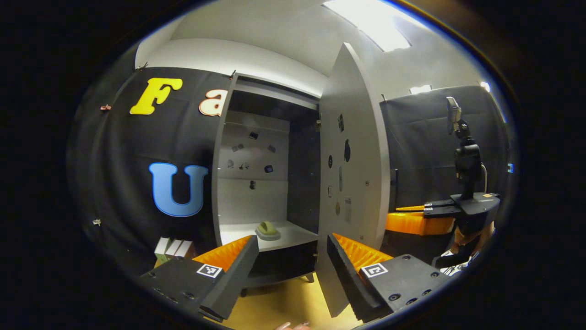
**Question:** How far away from the viewer does the pale shelf sit? Round it.
**Answer:** 20 inches

**Question:** Does the camera see pixel <190, 96> from a shorter distance than pixel <401, 97>?
**Answer:** yes

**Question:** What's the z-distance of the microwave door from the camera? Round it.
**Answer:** no microwave door visible

